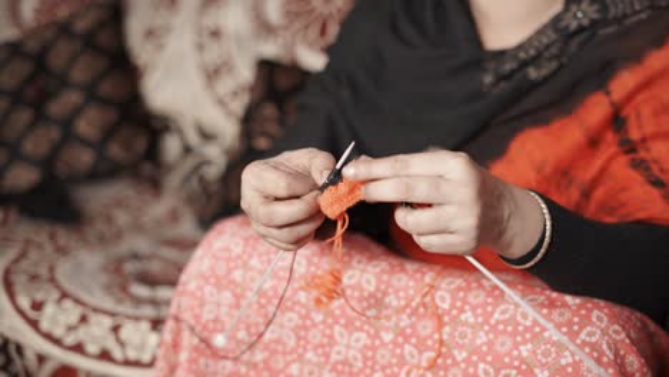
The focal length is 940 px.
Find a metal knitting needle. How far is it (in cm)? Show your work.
Position in the image: (270, 269)
Endpoints: (217, 346), (355, 142)
Apparent size = sqrt((355 - 217)**2 + (346 - 142)**2) = 246 px
Actual size ~ 23.4 cm
Distance = focal length * actual size / apparent size = 940 * 23.4 / 246 = 89.4 cm
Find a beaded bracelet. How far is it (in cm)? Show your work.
Position in the image: (543, 236)
Endpoints: (523, 269), (546, 206)
Apparent size = sqrt((546 - 523)**2 + (269 - 206)**2) = 67 px
Actual size ~ 5.6 cm
Distance = focal length * actual size / apparent size = 940 * 5.6 / 67 = 78.6 cm
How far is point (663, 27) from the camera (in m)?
0.894
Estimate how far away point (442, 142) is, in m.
0.990
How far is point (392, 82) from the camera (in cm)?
105.1
